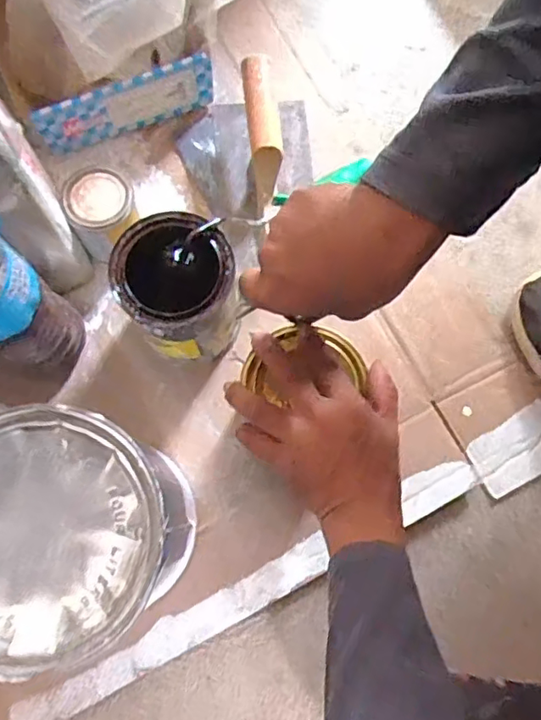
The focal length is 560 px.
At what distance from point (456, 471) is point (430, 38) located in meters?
0.547

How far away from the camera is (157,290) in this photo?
0.617 m

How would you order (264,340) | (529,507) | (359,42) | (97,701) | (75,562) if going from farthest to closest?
(359,42) > (529,507) > (97,701) > (264,340) > (75,562)

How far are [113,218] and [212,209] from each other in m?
0.131

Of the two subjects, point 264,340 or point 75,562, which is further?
point 264,340

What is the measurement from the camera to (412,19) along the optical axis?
0.727 metres

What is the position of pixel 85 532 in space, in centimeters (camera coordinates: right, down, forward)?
(-11.8, 11.0, 36.0)

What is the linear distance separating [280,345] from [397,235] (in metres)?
0.183

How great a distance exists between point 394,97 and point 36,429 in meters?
0.571

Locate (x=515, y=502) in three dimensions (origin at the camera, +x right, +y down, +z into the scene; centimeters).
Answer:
(24.8, 14.4, 57.0)

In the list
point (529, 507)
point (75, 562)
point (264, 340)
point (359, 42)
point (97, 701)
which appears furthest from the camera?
point (359, 42)

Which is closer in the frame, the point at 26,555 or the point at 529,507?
the point at 26,555

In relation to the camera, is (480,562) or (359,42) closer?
(480,562)

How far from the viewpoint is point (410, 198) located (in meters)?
0.280

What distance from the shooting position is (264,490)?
557 millimetres

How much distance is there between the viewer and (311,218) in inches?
12.48

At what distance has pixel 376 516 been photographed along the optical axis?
15.27 inches

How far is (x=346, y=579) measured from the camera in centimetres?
35.8

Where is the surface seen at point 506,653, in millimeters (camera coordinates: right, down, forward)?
(224, 278, 535)

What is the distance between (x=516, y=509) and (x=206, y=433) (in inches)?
12.70

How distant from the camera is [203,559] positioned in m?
0.539

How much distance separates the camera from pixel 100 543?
0.358 meters

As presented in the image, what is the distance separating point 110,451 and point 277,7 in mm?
622
